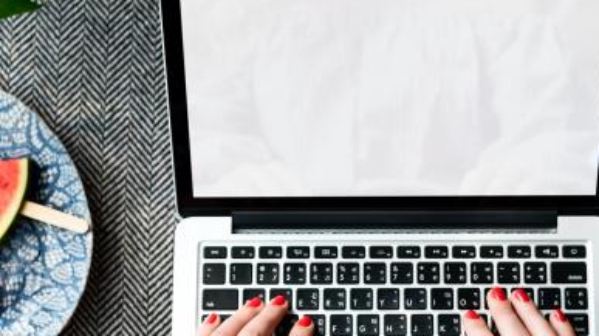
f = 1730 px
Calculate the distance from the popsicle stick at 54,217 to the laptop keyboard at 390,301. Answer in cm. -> Looks like 29.1cm.
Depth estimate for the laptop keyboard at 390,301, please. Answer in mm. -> Somewhere near 1224mm.
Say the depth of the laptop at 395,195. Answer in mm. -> 1218mm.
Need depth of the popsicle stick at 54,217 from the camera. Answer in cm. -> Approximately 134.3cm.
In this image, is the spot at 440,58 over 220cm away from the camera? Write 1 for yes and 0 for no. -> 0
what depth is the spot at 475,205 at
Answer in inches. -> Roughly 47.9in.
